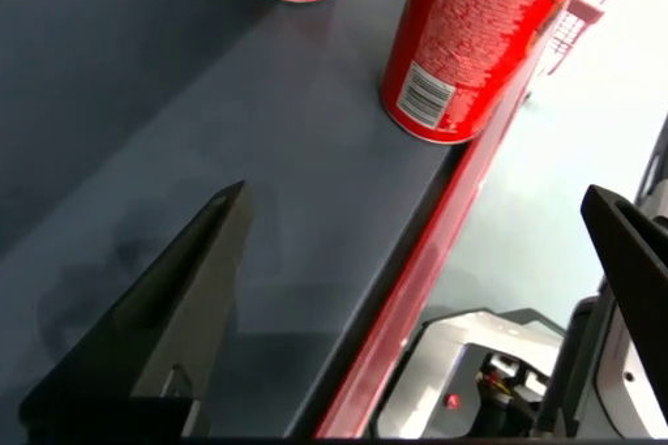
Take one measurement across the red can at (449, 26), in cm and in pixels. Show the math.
Real span ≈ 6.0 cm
Edges: (406, 1), (518, 67)
Span in the image = √((518 - 406)² + (67 - 1)²) = 130 px
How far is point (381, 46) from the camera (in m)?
0.26
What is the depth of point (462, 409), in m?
0.91
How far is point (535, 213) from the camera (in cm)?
135.9
